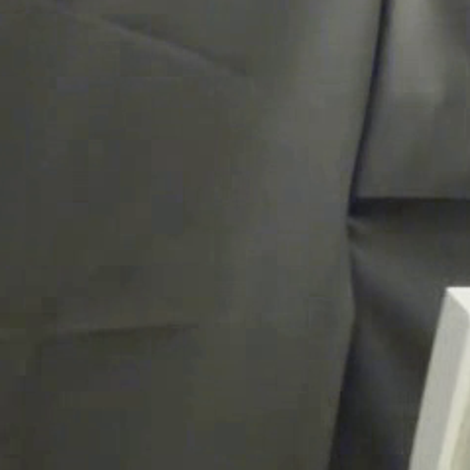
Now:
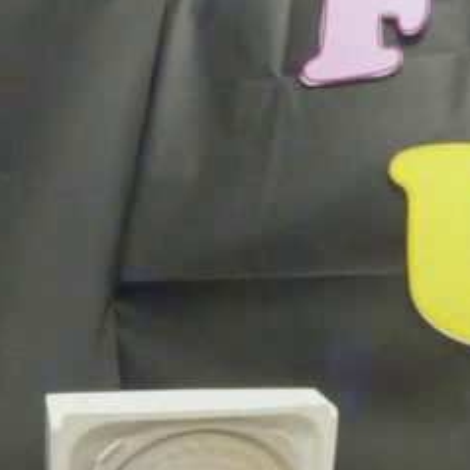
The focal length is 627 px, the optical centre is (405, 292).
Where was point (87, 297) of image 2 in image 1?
[331, 210]
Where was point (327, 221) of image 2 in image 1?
out of view
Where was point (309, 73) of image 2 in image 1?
out of view
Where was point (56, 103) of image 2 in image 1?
[298, 16]
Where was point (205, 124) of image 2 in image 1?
[446, 50]
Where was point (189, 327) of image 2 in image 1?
[437, 248]
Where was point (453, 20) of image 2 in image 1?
out of view
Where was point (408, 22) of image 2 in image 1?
out of view
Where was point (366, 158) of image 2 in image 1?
out of view
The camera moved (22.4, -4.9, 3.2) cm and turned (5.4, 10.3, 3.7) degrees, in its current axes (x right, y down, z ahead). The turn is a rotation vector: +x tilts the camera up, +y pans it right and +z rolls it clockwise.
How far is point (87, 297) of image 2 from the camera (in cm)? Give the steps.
In image 1: (331, 210)
Lens distortion: too large to triangulate
Estimated depth ≈ 100.5 cm
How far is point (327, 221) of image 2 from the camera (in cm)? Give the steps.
In image 1: out of view, so can't triangulate
Estimated depth ≈ 97.4 cm
